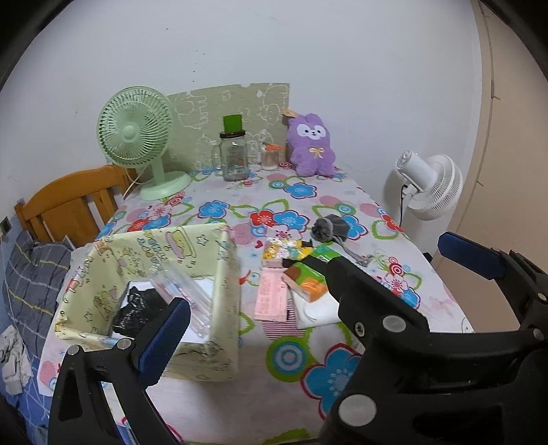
what is distance of the point at (428,163) to the camera -> 655 millimetres
I'm trying to figure out if the point at (217,102) or the point at (127,163) is closer to the camera. Which? -> the point at (127,163)
Roughly how much farther back than the point at (312,143) is the point at (414,138)? -> 137 millimetres
